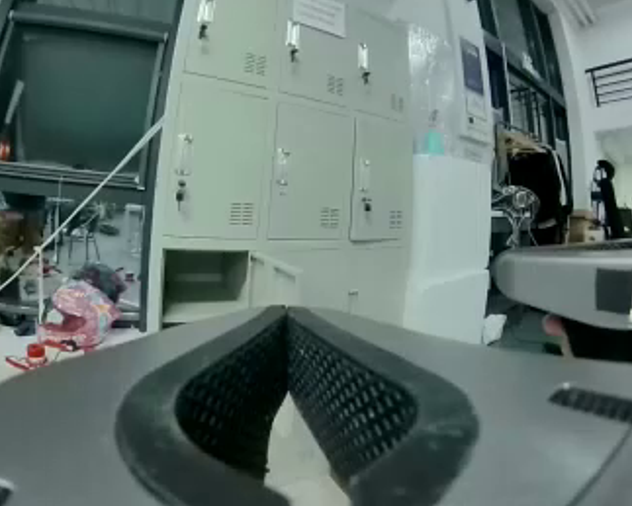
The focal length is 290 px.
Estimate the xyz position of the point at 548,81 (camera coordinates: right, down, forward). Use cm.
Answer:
(406.7, -258.1, 375.7)

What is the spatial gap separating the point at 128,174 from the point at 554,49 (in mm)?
7186

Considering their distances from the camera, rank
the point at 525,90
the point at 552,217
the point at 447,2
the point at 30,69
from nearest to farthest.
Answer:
the point at 30,69
the point at 447,2
the point at 552,217
the point at 525,90

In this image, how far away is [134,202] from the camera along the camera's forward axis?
1.229 metres

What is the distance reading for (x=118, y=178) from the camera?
1.167m

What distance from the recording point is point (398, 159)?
3.492 ft

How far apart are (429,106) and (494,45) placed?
2.725m

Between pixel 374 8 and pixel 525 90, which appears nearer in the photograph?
pixel 374 8

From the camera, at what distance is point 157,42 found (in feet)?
3.675

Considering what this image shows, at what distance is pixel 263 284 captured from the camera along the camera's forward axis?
2.618 feet

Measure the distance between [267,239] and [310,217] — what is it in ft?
0.503

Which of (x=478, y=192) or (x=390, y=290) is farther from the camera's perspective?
(x=478, y=192)

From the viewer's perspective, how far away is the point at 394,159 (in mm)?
1055

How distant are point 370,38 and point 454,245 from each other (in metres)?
0.922

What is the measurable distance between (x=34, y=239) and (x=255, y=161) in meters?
1.314

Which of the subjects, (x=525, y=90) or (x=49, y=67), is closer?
(x=49, y=67)

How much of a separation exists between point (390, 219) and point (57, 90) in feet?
5.543

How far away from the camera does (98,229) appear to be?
4.396ft

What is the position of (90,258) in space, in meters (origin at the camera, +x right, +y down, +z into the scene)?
(-1.189, 0.099, 1.366)

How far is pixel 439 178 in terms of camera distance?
112.5 centimetres

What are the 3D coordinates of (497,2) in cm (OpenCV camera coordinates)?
(276.7, -332.3, 288.0)

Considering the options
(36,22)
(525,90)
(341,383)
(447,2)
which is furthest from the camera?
(525,90)

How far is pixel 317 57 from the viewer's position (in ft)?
2.707
